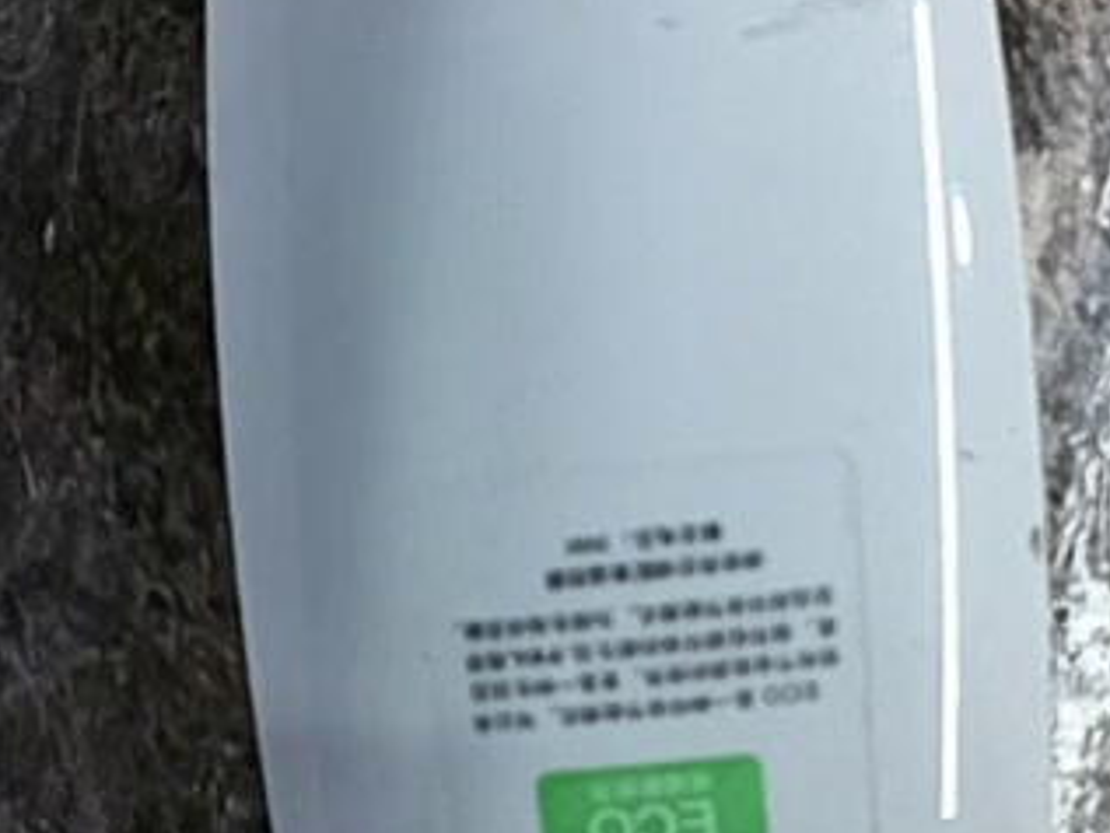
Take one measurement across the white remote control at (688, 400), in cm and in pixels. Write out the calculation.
Real span ~ 5.3 cm
Edge pixels: (224, 426), (1035, 381)
Span in the image = sqrt((1035 - 224)**2 + (426 - 381)**2) = 812 px
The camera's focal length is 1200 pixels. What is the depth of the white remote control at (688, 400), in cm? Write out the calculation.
Distance = focal length * real span / span in the image = 1200 * 5.3 / 812 = 7.8 cm
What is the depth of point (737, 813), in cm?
7.5
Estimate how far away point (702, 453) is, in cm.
7.5
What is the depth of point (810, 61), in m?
0.074
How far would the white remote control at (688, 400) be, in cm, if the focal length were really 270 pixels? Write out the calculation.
Distance = focal length * real span / span in the image = 270 * 5.3 / 812 = 1.8 cm
